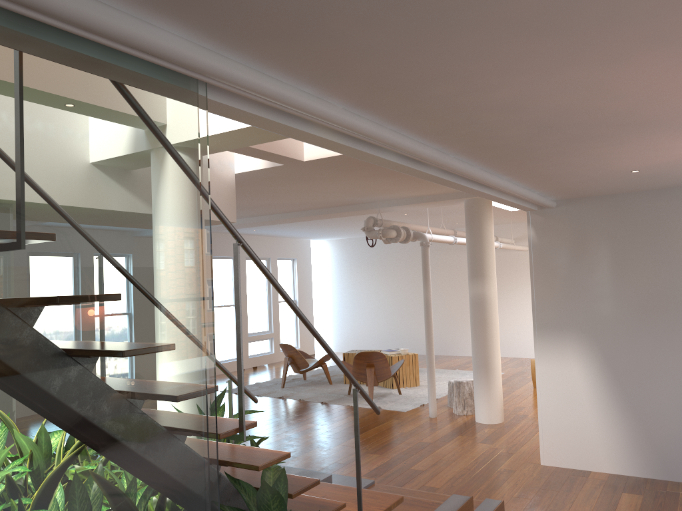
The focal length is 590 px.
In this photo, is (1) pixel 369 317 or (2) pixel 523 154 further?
(1) pixel 369 317

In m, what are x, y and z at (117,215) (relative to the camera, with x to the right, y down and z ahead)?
(-0.54, -0.10, 1.44)

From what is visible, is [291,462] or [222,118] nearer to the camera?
[222,118]

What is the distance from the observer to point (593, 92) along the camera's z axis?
2169 mm

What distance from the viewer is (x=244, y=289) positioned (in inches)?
488

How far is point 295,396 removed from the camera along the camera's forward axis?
8.99m

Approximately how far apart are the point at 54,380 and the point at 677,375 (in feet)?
15.8

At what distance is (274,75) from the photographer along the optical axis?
1.86 meters

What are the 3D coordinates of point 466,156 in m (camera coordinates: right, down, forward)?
(0.68, -0.54, 3.20)

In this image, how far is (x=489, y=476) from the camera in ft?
16.5

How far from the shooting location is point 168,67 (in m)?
1.57

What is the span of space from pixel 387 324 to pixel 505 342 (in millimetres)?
2794

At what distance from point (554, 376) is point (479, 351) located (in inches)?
66.2

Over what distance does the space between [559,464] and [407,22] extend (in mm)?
4728

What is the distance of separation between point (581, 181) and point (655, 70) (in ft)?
7.90

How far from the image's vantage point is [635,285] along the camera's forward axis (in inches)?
193

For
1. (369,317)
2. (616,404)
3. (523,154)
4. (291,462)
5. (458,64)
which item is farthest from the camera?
(369,317)

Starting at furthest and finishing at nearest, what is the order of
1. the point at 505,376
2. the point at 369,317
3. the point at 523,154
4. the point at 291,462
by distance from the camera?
the point at 369,317
the point at 505,376
the point at 291,462
the point at 523,154

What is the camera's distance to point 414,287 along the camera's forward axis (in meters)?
13.5

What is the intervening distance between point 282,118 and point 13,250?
1.13 meters

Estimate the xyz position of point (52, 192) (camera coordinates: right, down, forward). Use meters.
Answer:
(-0.63, -0.14, 1.30)

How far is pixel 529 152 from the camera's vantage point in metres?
3.16

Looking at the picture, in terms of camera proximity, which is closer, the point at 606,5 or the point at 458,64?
the point at 606,5
